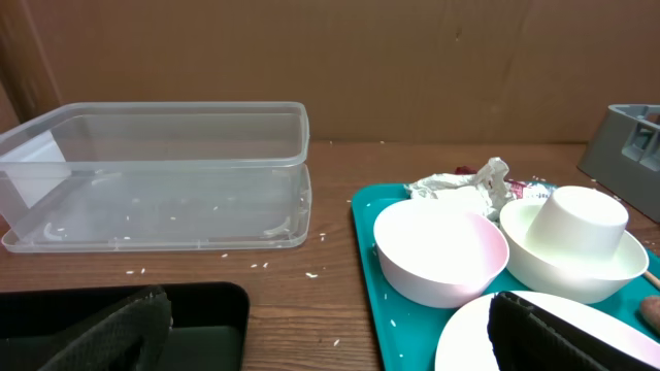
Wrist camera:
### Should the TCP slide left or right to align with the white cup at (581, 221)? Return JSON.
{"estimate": "right"}

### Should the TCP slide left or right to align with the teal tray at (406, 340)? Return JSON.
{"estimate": "right"}

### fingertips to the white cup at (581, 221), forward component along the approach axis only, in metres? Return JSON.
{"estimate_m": 0.163}

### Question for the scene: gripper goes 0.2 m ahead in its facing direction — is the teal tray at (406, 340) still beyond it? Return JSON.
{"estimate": false}

